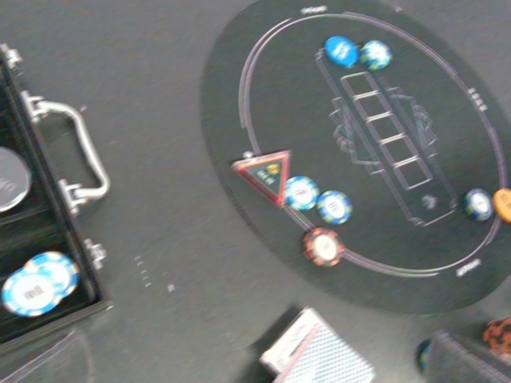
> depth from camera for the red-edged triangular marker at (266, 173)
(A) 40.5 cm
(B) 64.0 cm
(A)
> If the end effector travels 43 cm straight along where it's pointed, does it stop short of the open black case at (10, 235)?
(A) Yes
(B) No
(B)
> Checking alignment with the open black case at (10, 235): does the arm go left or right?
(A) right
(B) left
(B)
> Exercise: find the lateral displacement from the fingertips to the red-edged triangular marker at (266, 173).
0.7 cm to the right
